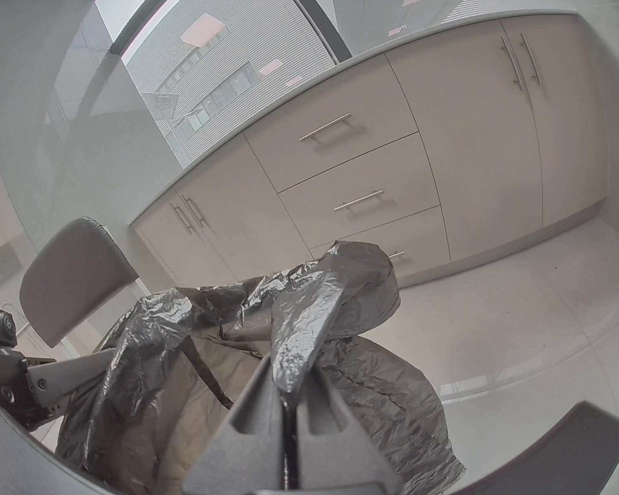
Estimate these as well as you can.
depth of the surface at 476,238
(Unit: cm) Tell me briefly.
61.2 cm, roughly.

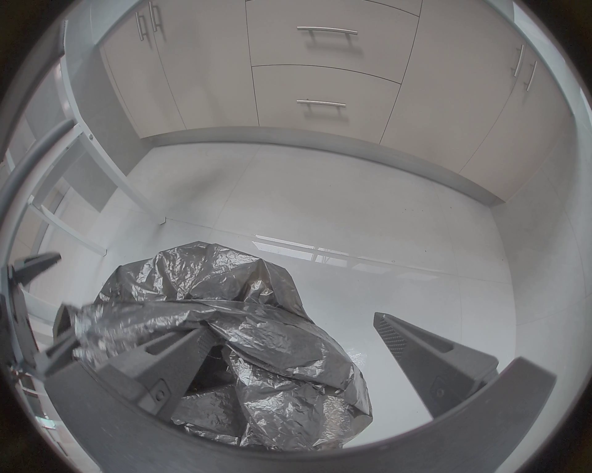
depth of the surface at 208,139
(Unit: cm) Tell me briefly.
66.6 cm, roughly.

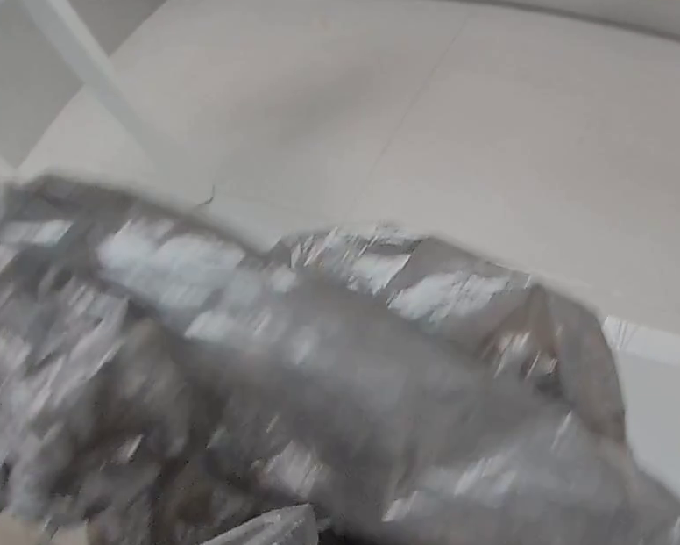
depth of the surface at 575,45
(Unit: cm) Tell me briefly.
56.0 cm, roughly.

